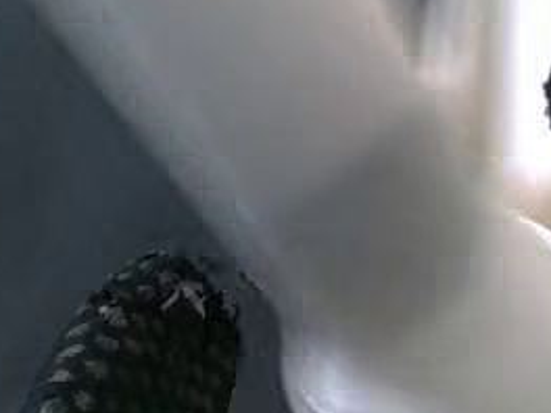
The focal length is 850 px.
Checking: how far is the spot at column 197, row 36 from the spot at column 172, row 316?
Options: 0.018m | 0.030m
0.030m
Checking: how far is the spot at column 92, row 326 from the spot at column 76, row 366?
0.007m
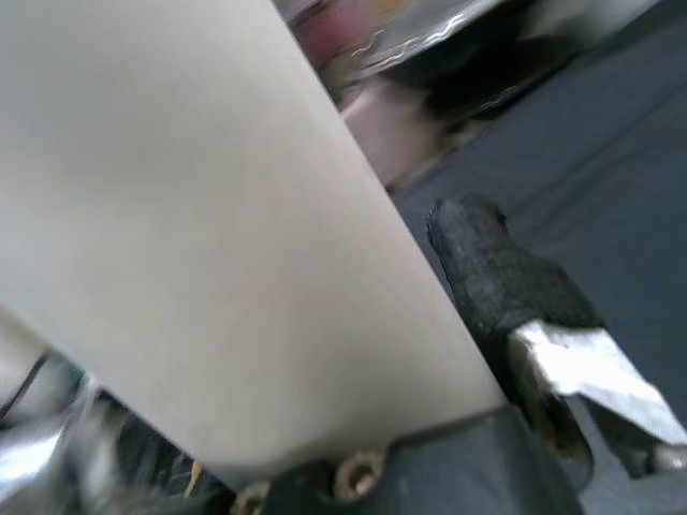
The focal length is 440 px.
Checking: how far is the spot at column 607, row 341 from the spot at column 219, row 438?
Options: 0.015m | 0.031m | 0.065m
0.065m
Checking: how far is the spot at column 308, row 285 from the spot at column 345, row 229?
0.010m
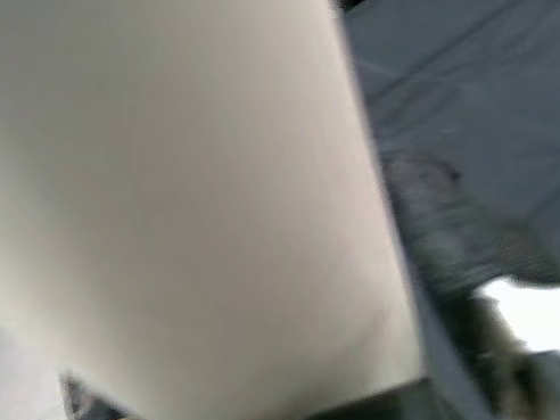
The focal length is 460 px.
Checking: how far is the spot at column 43, row 302 from the spot at column 257, row 147?
Options: 0.231m | 0.068m | 0.125m | 0.037m
0.037m
Checking: how far is the spot at column 268, row 281 from the spot at column 331, row 316?
0.015m
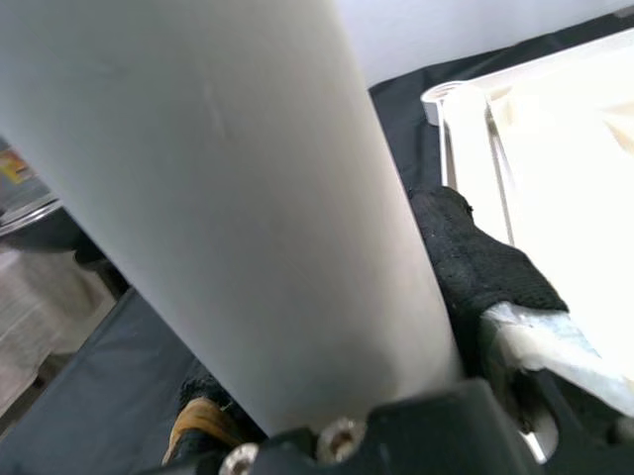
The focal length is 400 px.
Checking: how far is the spot at column 475, row 361 from the spot at column 491, row 266?
Options: 0.017m | 0.037m
0.017m
Checking: how far is the spot at column 363, row 338 from the spot at column 533, row 338?
Options: 0.048m | 0.028m | 0.016m
0.028m
